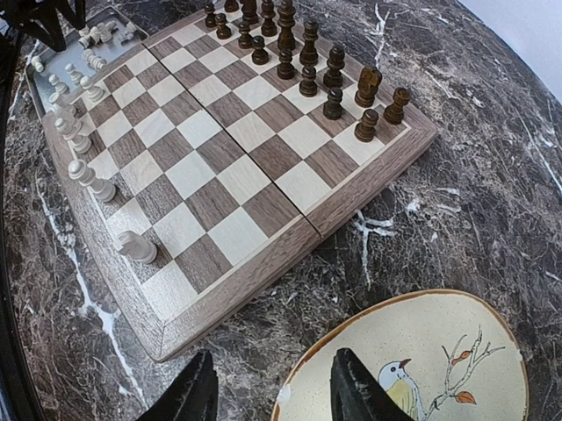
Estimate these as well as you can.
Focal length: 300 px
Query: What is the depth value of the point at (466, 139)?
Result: About 0.249 m
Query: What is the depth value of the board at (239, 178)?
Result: About 0.215 m
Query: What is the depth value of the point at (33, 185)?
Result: About 0.255 m
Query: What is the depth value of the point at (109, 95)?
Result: About 0.255 m
